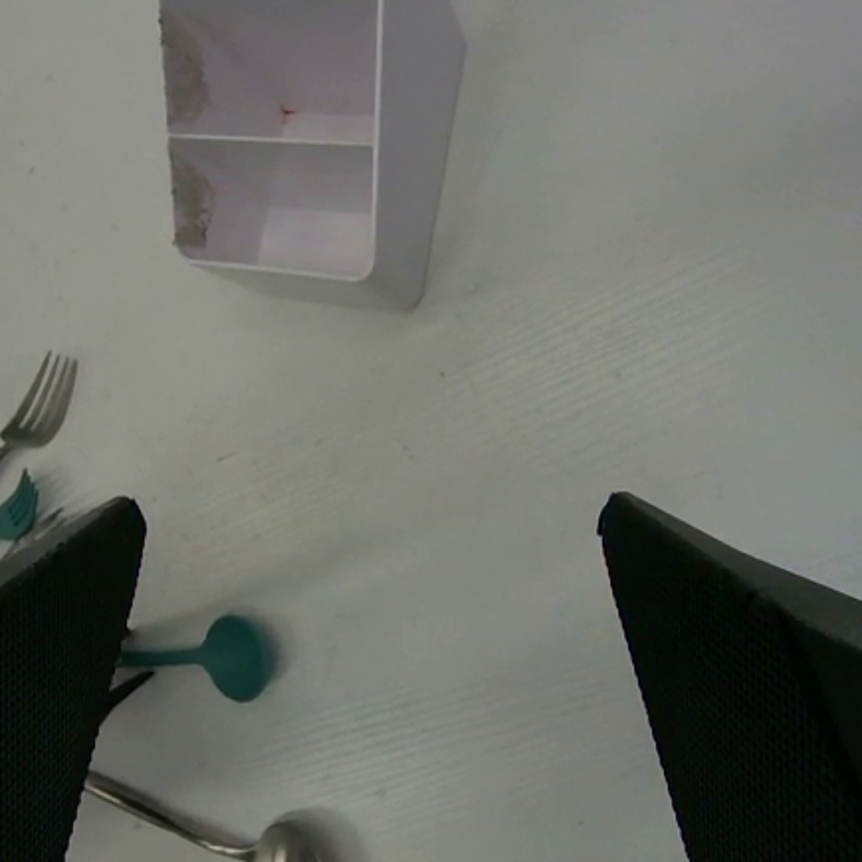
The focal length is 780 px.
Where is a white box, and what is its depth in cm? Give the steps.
Pixel: (314, 48)
Endpoints: (167, 108), (452, 108)
Apparent size = 452 − 167 = 285 px
True size ≈ 12.8 cm
Distance = focal length × true size / apparent size = 780 × 12.8 / 285 = 35.0 cm
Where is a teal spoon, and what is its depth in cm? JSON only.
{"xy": [234, 652], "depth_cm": 37.3}
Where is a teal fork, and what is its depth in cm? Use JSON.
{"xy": [14, 516], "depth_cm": 43.6}
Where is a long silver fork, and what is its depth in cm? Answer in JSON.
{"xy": [36, 421], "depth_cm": 43.8}
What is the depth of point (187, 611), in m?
0.399
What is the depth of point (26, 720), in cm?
9.8
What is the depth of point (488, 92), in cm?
37.3
